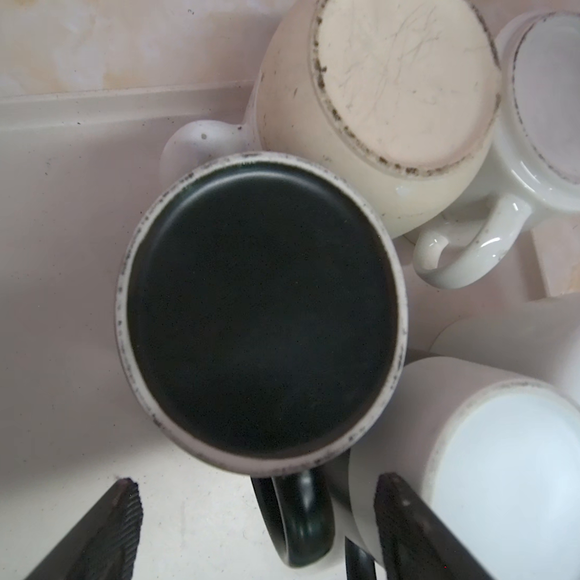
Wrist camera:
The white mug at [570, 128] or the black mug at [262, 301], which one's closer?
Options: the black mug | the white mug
the black mug
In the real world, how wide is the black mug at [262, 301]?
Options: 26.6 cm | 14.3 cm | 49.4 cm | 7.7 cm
7.7 cm
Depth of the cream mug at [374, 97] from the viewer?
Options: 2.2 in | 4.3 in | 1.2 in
4.3 in
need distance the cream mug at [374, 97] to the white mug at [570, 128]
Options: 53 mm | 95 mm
95 mm
